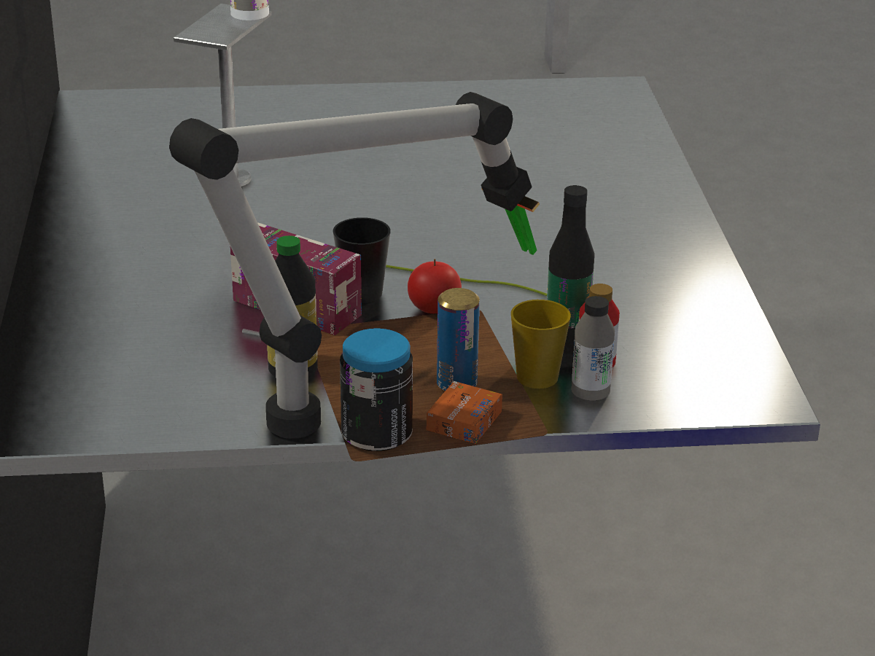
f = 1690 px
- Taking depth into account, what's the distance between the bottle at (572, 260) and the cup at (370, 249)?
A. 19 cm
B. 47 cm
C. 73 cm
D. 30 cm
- D
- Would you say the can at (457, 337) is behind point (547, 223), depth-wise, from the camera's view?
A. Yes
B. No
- B
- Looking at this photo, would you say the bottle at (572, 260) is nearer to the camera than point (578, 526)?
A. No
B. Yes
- B
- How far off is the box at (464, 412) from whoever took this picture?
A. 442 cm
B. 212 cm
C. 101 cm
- B
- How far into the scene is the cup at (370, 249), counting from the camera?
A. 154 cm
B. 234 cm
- B
